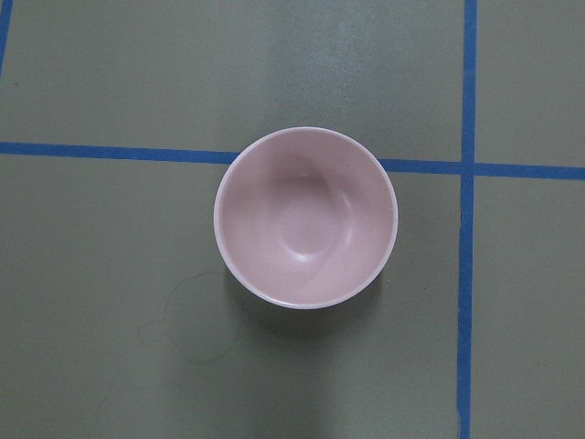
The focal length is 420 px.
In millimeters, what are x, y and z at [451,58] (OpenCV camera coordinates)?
(129, -130, 344)

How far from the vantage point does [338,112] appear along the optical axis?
1.137ft

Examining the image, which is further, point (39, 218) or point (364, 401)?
point (39, 218)

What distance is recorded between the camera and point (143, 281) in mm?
340

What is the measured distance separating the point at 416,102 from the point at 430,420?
9.66 inches

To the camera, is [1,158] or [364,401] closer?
[364,401]

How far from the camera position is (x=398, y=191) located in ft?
1.104

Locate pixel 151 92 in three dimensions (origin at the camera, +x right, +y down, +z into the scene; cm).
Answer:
(-12.0, -10.6, 35.7)

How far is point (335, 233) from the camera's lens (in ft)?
1.096

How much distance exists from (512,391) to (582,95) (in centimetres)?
23.7

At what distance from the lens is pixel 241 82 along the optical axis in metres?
0.354

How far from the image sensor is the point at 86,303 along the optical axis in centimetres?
34.0

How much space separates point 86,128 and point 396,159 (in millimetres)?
261

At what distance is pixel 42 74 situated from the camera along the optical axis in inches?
14.40

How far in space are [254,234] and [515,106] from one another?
0.756 feet

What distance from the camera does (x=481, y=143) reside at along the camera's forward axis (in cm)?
33.4

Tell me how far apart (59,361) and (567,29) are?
0.488 metres

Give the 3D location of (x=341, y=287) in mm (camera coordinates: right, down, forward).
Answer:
(33, 47, 286)

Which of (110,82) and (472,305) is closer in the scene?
(472,305)

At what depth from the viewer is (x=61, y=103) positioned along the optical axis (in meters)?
0.362

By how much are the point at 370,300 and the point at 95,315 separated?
22.0 centimetres
